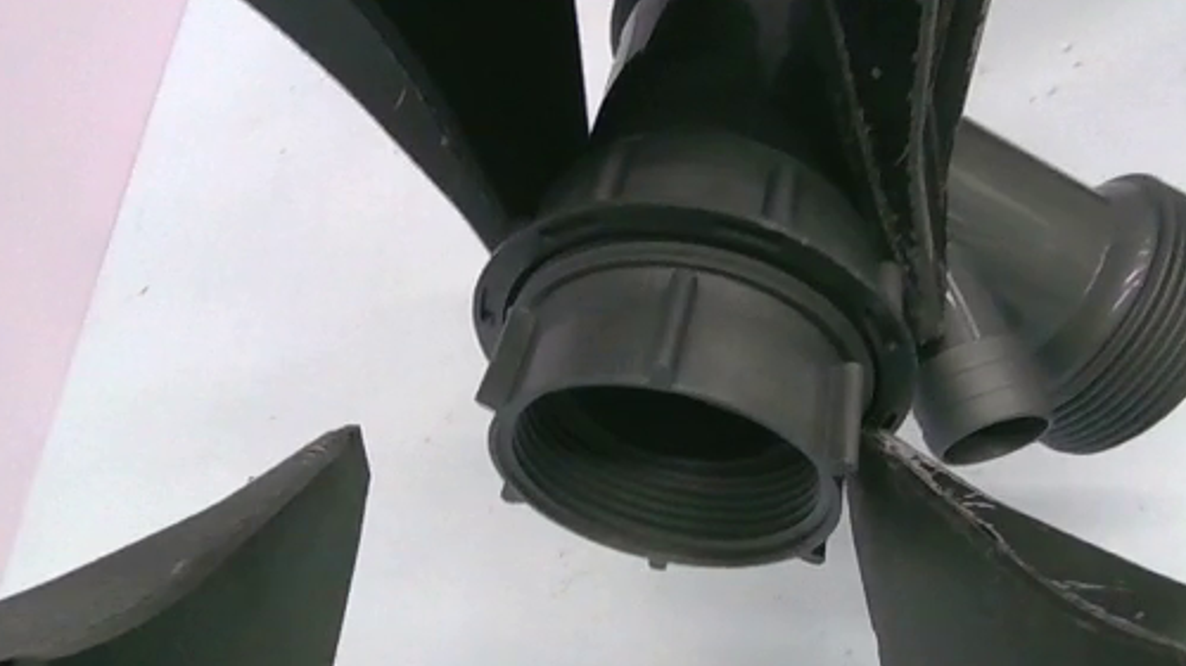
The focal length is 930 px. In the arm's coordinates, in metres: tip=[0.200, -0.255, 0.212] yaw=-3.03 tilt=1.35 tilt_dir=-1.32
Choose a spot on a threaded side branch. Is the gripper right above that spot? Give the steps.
Threaded side branch: pixel (1132, 321)
Spot straight below the gripper: (607, 426)
Offset right in the picture ≈ 0.077 m
Offset up in the picture ≈ 0.020 m
Picture right, in the arm's axes = (cos(yaw), sin(yaw)) = (cos(-3.03), sin(-3.03)) = (-0.994, -0.111)
Picture up, in the arm's axes = (-sin(yaw), cos(yaw)) = (0.111, -0.994)
Move = offset right * picture right + offset up * picture up = 0.077 * (-0.994, -0.111) + 0.020 * (0.111, -0.994) = (-0.074, -0.028) m
Target = tip + move = (0.200, -0.255) + (-0.074, -0.028) = (0.126, -0.283) m
Length of the move = sqrt((-0.074)^2 + (-0.028)^2) = 0.079 m
Lined up (within 0.02 m)? 0.079 >= 0.02, so no
